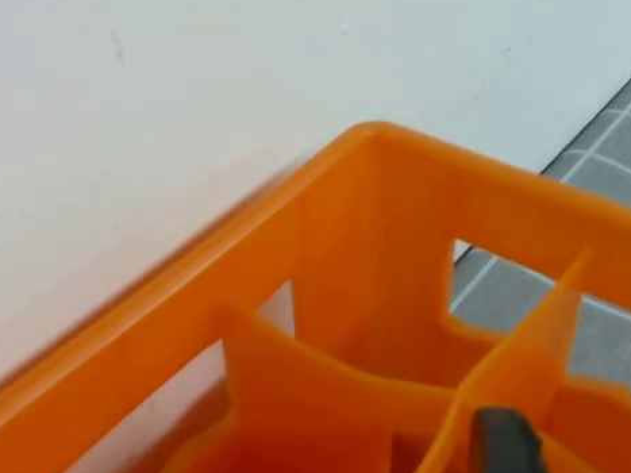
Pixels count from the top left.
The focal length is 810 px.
Q: With the point at [161, 68] as zero, what's the depth of the point at [160, 450]?
[a] 0.7 cm
[b] 1.6 cm
[c] 3.3 cm
[d] 0.3 cm
A: c
Q: How far is the point at [85, 165] away from the point at [161, 68]?
[a] 4.8 cm
[b] 2.9 cm
A: b
Q: Depth to the point at [230, 202], please.
[a] 41.1 cm
[b] 23.1 cm
A: b
